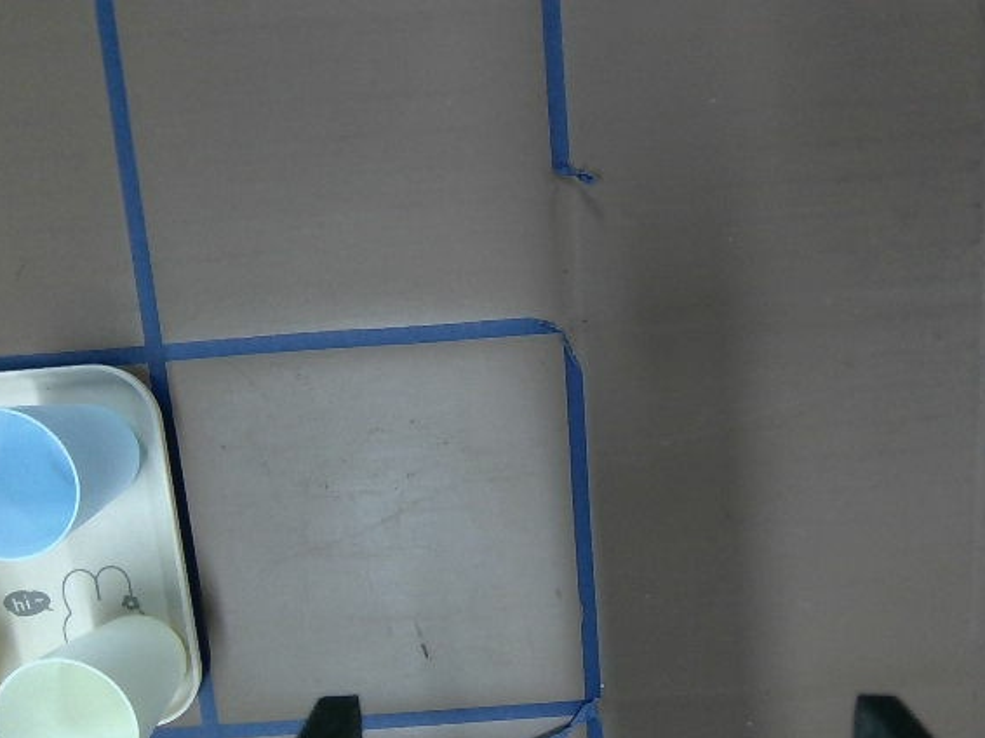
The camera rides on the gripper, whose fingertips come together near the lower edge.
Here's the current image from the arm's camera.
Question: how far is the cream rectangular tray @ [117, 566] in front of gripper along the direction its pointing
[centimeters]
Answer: 31.7 centimeters

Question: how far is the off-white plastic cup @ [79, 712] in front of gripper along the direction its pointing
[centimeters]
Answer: 29.4 centimeters

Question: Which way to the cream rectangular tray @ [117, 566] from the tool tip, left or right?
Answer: Left

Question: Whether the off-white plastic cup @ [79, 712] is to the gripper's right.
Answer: No

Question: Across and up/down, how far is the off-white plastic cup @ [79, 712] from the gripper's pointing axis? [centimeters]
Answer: Left 29.2 centimeters; down 14.8 centimeters

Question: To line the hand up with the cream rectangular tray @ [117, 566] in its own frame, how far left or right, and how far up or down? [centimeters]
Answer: Left 27.6 centimeters; down 6.6 centimeters

